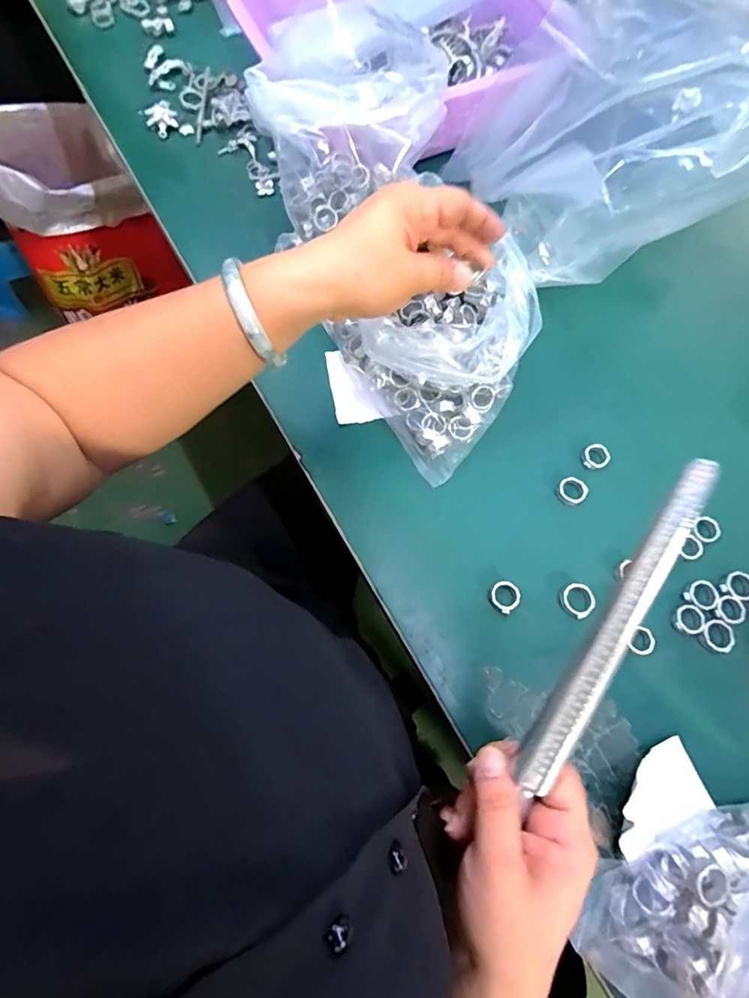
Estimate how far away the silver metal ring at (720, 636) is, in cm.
35.2
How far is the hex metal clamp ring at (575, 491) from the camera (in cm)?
38.8
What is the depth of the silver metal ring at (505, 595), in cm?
35.3
